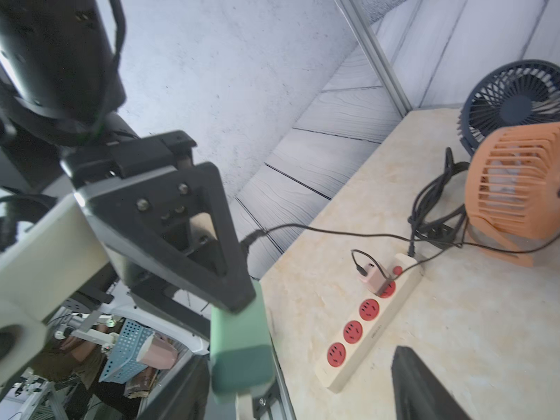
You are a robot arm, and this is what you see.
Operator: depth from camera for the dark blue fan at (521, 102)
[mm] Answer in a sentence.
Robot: In this image, the depth of the dark blue fan at (521, 102) is roughly 338 millimetres.
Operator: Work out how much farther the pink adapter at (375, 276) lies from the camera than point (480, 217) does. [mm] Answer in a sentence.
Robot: The front-to-back separation from point (480, 217) back to the pink adapter at (375, 276) is 82 millimetres.
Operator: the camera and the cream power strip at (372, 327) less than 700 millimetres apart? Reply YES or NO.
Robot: YES
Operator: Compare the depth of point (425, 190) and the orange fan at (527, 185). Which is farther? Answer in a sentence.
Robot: Out of point (425, 190) and the orange fan at (527, 185), the one further from the camera is point (425, 190).
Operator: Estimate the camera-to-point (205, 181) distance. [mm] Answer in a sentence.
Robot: In this image, the depth of point (205, 181) is roughly 125 millimetres.
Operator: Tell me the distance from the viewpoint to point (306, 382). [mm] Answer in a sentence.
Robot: Point (306, 382) appears at a camera distance of 415 millimetres.
